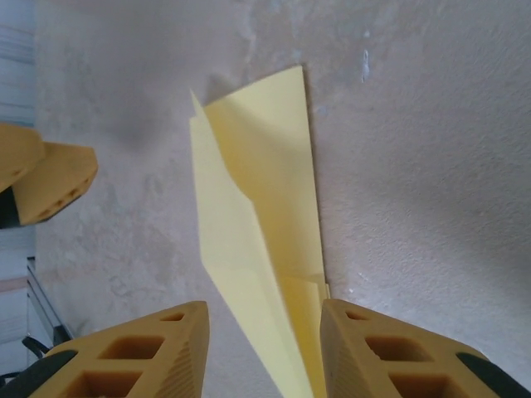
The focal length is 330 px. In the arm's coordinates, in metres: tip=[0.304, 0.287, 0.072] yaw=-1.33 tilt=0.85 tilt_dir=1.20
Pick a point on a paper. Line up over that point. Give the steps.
Paper: pixel (251, 145)
Spot straight below the gripper: (364, 275)
Error right in the picture: about -0.065 m
Error up in the picture: about 0.060 m
Picture right, in the arm's axes = (cos(yaw), sin(yaw)) = (cos(-1.33), sin(-1.33)) = (0.238, -0.971)
Picture up, in the arm's axes = (-sin(yaw), cos(yaw)) = (0.971, 0.238)
Move = error right * picture right + error up * picture up = -0.065 * (0.238, -0.971) + 0.060 * (0.971, 0.238) = (0.043, 0.077) m
Goal = tip + move = (0.304, 0.287) + (0.043, 0.077) = (0.347, 0.364) m
Length of the move = sqrt(0.043^2 + 0.077^2) = 0.088 m
Lined up already (within 0.02 m)? 0.088 >= 0.02, so no
